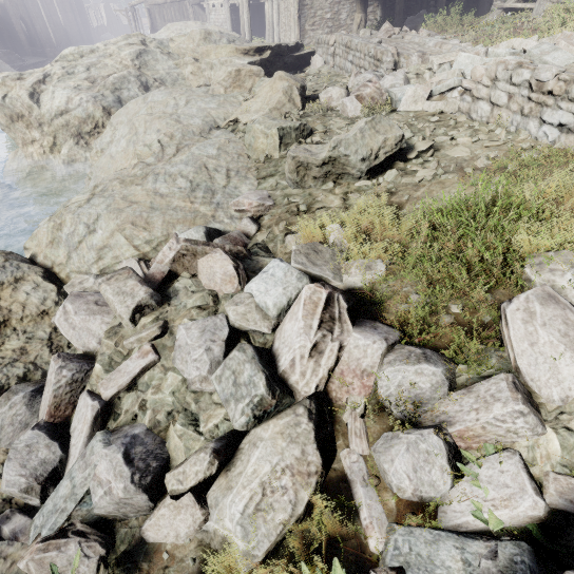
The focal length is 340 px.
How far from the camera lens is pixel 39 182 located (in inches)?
383

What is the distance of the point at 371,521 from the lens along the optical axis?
1.47 m

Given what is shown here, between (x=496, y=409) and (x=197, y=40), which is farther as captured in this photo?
(x=197, y=40)

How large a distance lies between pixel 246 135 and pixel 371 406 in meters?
4.48

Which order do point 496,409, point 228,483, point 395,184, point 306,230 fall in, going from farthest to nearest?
point 395,184, point 306,230, point 228,483, point 496,409

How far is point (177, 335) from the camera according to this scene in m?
2.42

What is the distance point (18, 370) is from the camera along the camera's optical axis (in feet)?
9.73

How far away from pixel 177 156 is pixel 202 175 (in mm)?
994

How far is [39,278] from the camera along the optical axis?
12.1 feet

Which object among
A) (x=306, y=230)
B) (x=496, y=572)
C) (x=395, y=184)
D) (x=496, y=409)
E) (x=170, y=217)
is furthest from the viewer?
(x=170, y=217)

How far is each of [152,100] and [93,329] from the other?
7.51 metres

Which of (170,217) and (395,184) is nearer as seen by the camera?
(395,184)

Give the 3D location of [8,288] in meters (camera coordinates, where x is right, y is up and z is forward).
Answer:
(-2.91, -0.02, 3.53)

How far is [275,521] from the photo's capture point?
156 centimetres

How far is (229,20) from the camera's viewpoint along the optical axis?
102 feet

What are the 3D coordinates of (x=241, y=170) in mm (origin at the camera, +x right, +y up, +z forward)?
(-646, 1629, 4833)

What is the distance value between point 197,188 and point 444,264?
3.18 metres

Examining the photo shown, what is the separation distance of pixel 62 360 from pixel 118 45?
498 inches

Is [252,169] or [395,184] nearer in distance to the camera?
[395,184]

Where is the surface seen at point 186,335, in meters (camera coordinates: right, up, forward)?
(-0.70, -0.34, 2.33)

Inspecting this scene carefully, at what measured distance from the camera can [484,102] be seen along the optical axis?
416 cm

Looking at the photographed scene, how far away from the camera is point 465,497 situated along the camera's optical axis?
4.66 feet

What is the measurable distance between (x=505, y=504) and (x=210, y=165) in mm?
4876
